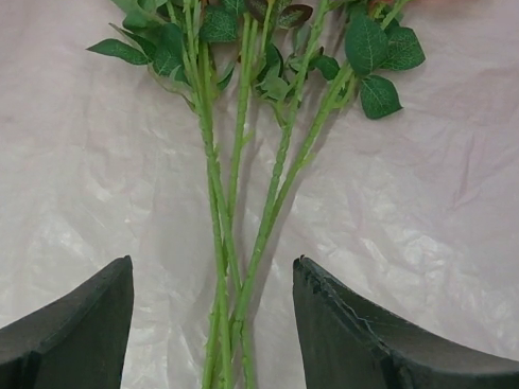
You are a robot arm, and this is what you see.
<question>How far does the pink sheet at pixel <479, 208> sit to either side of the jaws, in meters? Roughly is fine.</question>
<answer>Right by 0.17 meters.</answer>
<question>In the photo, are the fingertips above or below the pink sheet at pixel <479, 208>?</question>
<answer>Below.</answer>
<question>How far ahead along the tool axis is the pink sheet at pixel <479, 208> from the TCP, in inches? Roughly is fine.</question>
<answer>4 inches.</answer>
